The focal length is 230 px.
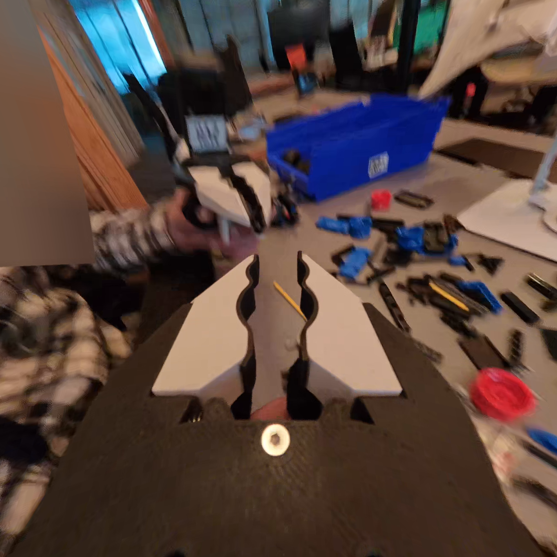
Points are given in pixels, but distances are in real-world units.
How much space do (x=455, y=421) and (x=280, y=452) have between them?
4.3 centimetres

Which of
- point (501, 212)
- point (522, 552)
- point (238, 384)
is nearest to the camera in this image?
point (522, 552)

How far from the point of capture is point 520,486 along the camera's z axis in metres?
0.142

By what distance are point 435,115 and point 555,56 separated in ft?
0.758

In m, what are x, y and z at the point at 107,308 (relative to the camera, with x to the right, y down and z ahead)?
(-0.346, 0.061, 0.472)

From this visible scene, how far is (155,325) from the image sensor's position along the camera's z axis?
273 millimetres

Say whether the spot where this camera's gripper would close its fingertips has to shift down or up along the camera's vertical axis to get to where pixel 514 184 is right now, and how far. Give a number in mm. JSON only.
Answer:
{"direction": "up", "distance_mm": 131}

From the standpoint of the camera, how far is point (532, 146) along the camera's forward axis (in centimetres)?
44.3

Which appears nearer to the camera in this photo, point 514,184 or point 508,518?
point 508,518

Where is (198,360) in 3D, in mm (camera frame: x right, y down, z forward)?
(-24, 25, 70)

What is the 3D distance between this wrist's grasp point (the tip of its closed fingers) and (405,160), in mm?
452

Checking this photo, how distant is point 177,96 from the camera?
0.727 ft

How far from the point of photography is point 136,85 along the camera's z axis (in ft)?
5.712

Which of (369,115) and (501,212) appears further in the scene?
(369,115)

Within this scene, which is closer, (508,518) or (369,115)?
(508,518)

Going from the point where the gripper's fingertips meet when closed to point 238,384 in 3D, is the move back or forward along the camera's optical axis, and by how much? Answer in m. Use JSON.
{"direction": "back", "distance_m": 0.081}

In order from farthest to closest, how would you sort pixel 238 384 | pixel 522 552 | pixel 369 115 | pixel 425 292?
pixel 369 115 → pixel 425 292 → pixel 238 384 → pixel 522 552

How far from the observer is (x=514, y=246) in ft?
0.907

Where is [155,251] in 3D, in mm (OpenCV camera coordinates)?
(-173, -39, 330)

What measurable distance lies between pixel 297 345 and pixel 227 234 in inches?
5.19

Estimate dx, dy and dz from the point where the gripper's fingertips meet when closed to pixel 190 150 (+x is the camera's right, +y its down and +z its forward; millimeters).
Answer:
(-98, -127, 107)

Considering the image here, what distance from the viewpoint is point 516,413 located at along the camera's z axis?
0.154 metres

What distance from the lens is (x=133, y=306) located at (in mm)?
472

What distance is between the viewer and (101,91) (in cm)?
405.4

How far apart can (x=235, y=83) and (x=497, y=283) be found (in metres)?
1.110

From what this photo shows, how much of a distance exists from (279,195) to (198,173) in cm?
19.3
